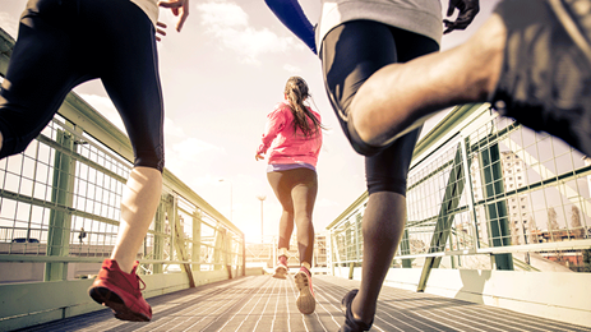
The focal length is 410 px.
- Longest visible extent of the green railing post at (60,216)?
[A] 1.70 m
[B] 1.07 m
[C] 2.69 m
- [B] 1.07 m
- Looking at this photo, what's the depth of the red running shoe at (120,293)?
[A] 1.42 m
[B] 0.68 m
[C] 2.94 m
- [A] 1.42 m
- How far into the scene is the sneaker sole at (115,304), counting from the camera?
[A] 0.63 m
[B] 1.42 m
[C] 0.94 m
- [B] 1.42 m
